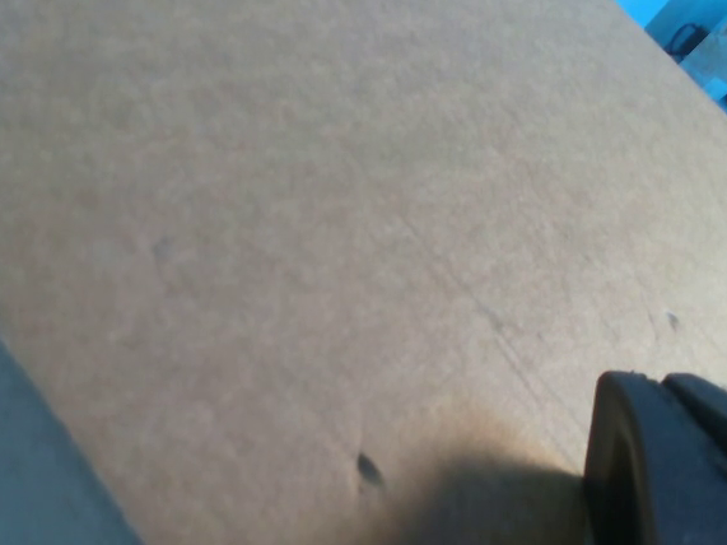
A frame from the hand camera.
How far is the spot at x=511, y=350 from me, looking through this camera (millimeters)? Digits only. 136
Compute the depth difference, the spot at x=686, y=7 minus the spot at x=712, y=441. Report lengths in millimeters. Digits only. 1104
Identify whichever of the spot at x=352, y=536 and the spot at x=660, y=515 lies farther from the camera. spot at x=352, y=536
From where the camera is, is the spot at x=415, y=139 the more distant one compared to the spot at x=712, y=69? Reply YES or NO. NO
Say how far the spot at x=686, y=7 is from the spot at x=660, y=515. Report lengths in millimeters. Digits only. 1287
